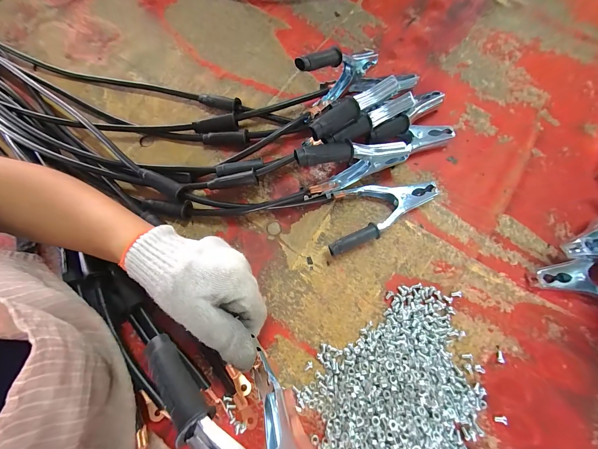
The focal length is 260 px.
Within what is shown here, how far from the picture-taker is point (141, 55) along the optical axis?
0.430m

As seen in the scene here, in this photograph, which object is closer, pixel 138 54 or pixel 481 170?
pixel 481 170

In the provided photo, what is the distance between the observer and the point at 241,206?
32.1 centimetres

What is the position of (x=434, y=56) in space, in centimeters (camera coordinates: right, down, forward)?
(21.4, -26.5, 40.7)

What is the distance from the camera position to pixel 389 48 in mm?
417

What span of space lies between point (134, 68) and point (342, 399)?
1.793ft

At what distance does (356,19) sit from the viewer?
435mm

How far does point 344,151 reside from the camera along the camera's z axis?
266 mm

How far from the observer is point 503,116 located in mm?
372

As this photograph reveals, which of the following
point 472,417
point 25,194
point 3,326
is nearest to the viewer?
point 3,326

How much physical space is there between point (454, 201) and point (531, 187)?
4.04 inches

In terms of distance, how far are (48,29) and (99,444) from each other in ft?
2.038

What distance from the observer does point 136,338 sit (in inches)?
11.78

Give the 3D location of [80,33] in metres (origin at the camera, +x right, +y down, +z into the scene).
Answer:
(-0.372, -0.324, 0.438)

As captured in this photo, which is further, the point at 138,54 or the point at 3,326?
the point at 138,54

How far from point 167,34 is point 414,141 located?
0.441 metres

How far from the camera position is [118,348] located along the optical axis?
0.238 metres

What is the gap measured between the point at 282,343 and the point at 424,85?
42.1 centimetres

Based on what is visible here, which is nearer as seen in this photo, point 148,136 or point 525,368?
point 525,368

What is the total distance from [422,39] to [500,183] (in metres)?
0.264

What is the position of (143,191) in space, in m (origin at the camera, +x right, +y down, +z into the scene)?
(-0.210, -0.044, 0.348)

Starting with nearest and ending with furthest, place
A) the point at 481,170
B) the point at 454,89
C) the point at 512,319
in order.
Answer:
the point at 512,319
the point at 481,170
the point at 454,89

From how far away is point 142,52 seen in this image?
1.414ft
